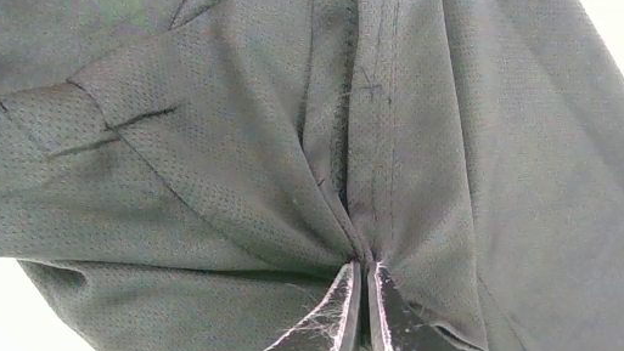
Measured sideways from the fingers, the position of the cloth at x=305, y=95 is 1.8 centimeters left.
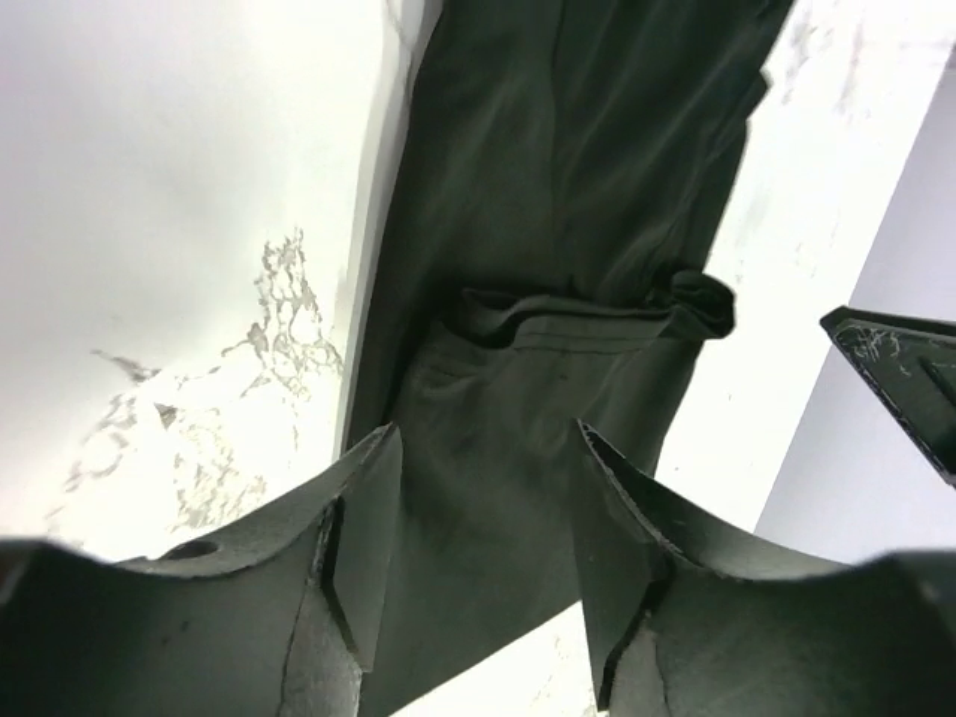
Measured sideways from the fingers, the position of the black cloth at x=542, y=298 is 2.3 centimeters right.
